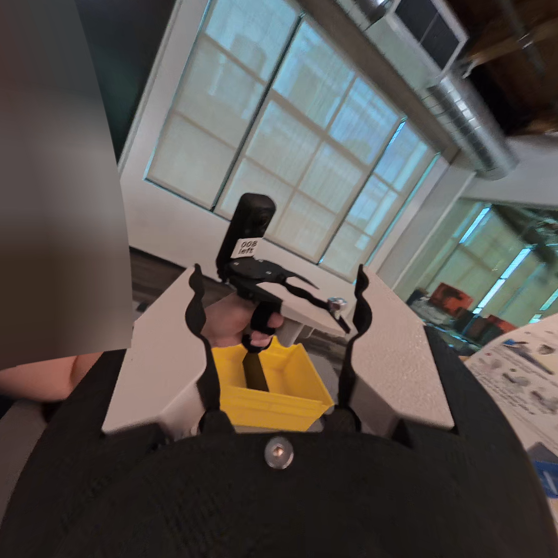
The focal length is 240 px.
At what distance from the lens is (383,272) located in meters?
3.528

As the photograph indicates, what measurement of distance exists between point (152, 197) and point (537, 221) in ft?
15.856

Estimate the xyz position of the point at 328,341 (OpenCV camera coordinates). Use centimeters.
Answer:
(67.0, 83.6, 325.9)

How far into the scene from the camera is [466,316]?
3737 mm

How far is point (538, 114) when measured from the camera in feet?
8.784

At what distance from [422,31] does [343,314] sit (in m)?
3.115

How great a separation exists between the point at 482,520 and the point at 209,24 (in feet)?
10.523

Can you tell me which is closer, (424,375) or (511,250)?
(424,375)

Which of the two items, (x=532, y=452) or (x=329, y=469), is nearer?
(x=329, y=469)

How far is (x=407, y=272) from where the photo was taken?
3520 millimetres

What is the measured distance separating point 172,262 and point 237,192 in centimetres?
111.2

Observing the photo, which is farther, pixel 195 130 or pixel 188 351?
pixel 195 130

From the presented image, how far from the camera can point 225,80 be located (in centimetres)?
237.5

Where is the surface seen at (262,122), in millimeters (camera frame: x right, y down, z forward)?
(-170, -1641, 2588)

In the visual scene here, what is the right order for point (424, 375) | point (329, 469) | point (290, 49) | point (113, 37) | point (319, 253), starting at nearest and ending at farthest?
point (329, 469) → point (424, 375) → point (113, 37) → point (290, 49) → point (319, 253)

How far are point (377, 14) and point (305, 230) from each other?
6.365ft

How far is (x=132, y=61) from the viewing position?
1019 mm

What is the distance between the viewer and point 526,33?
5.993 ft

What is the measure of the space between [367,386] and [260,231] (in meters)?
0.254

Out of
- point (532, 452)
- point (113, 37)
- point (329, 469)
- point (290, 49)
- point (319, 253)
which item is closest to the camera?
point (329, 469)

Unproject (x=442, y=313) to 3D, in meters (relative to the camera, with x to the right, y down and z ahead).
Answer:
(2.216, 0.463, 3.254)

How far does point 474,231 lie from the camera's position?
3.941 metres

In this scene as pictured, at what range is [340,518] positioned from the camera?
41 mm
